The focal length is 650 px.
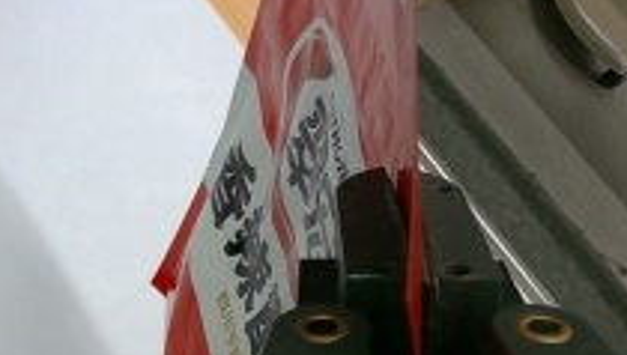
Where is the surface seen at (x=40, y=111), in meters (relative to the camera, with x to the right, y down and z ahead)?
(-0.172, -0.042, 0.416)

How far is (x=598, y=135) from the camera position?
1674 millimetres

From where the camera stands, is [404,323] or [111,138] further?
[111,138]

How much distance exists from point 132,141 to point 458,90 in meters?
1.23

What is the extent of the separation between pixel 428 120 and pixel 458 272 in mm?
1411

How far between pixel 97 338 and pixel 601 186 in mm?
1475

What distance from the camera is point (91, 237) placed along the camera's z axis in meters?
0.39

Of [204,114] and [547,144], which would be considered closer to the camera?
[204,114]

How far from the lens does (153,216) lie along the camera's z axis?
0.41 metres

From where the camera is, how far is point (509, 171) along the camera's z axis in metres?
1.48

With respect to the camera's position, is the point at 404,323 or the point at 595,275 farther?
the point at 595,275

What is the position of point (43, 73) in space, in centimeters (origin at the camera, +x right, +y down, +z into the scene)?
(-17.6, -6.9, 43.1)

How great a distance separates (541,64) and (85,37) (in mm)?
1511

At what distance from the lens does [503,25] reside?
1.76 metres

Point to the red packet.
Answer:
(303, 138)

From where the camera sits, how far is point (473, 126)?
1508 millimetres

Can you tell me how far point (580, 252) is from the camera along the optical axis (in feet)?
4.70

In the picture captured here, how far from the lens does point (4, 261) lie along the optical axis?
1.184ft
